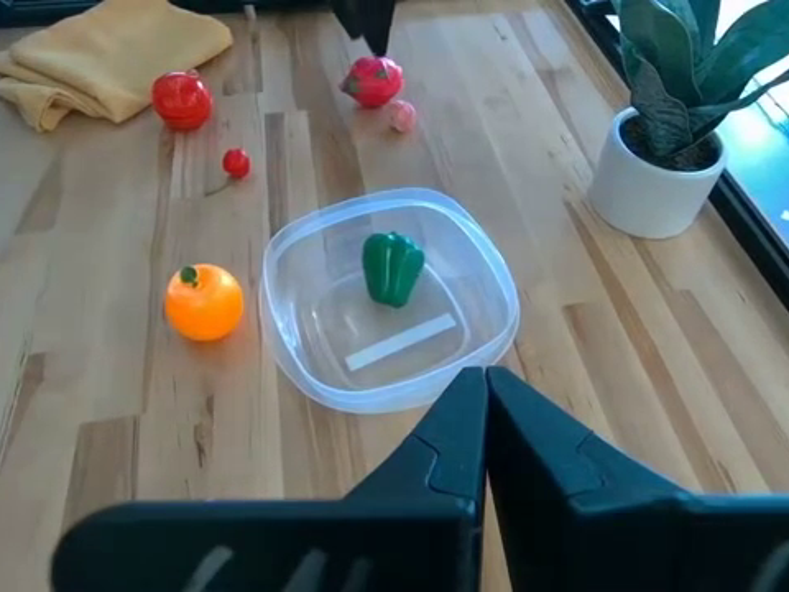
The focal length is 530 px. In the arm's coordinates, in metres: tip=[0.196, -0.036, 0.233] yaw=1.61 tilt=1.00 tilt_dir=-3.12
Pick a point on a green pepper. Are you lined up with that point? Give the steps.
Green pepper: at (393, 257)
Going straight down, the gripper lands at: (439, 589)
Offset right in the picture: about -0.036 m
Offset up in the picture: about 0.212 m
Picture right, in the arm's axes = (cos(yaw), sin(yaw)) = (cos(1.61), sin(1.61)) = (-0.039, 0.999)
Picture up, in the arm's axes = (-sin(yaw), cos(yaw)) = (-0.999, -0.039)
Move = offset right * picture right + offset up * picture up = -0.036 * (-0.039, 0.999) + 0.212 * (-0.999, -0.039) = (-0.210, -0.044) m
New position = tip + move = (0.196, -0.036) + (-0.210, -0.044) = (-0.014, -0.080) m
Distance to move = sqrt((-0.210)^2 + (-0.044)^2) = 0.215 m
Lined up (within 0.02 m)? 0.215 >= 0.02, so no
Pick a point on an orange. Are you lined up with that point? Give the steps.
Orange: at (204, 290)
Going straight down, the gripper lands at: (439, 589)
Offset right in the picture: about -0.166 m
Offset up in the picture: about 0.177 m
Picture right, in the arm's axes = (cos(yaw), sin(yaw)) = (cos(1.61), sin(1.61)) = (-0.039, 0.999)
Picture up, in the arm's axes = (-sin(yaw), cos(yaw)) = (-0.999, -0.039)
Move = offset right * picture right + offset up * picture up = -0.166 * (-0.039, 0.999) + 0.177 * (-0.999, -0.039) = (-0.170, -0.173) m
New position = tip + move = (0.196, -0.036) + (-0.170, -0.173) = (0.026, -0.209) m
Distance to move = sqrt((-0.170)^2 + (-0.173)^2) = 0.243 m
Lined up (within 0.02 m)? 0.243 >= 0.02, so no
